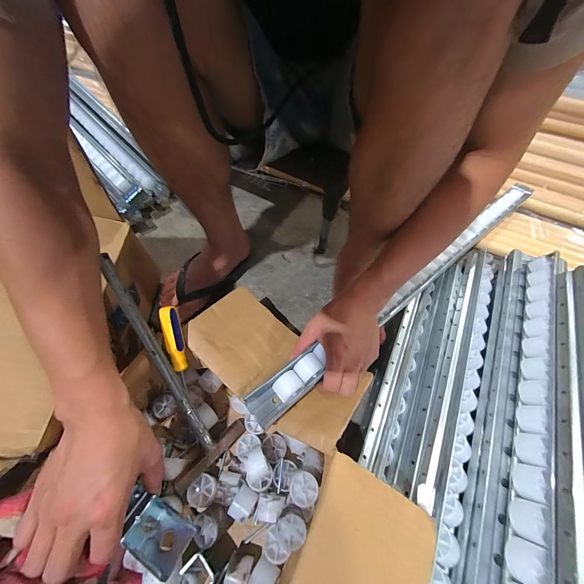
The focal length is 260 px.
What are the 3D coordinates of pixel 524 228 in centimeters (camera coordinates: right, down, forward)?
(57.4, -15.6, 63.7)

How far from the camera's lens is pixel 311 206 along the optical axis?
702mm

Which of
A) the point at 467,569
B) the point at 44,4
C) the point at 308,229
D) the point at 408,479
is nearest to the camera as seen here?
the point at 44,4

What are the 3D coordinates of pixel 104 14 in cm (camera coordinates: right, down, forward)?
(-13.1, -19.3, 17.9)

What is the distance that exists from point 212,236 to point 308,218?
0.999 feet

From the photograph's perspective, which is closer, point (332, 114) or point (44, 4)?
point (44, 4)

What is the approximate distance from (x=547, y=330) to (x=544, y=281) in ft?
0.352

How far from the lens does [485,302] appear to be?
48.3 centimetres

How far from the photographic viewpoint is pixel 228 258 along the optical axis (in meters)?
0.491

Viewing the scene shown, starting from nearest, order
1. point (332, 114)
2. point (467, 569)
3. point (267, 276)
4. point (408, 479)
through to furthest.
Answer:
point (467, 569) < point (408, 479) < point (332, 114) < point (267, 276)

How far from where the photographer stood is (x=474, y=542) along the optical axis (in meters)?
0.274

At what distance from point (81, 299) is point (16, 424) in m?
0.165

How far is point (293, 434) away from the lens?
1.012 ft

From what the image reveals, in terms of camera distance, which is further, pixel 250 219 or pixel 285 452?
pixel 250 219

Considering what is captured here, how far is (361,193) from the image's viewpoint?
0.305 m

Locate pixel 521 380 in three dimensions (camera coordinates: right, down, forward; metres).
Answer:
(0.316, 0.122, 0.356)

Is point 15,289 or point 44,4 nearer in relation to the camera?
point 44,4

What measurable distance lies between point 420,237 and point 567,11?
0.184 meters

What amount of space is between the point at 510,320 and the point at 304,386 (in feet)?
1.199

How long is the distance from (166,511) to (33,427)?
6.71 inches

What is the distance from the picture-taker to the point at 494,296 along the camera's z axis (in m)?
0.495

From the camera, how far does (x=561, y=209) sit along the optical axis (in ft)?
2.256

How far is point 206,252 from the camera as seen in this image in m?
0.485
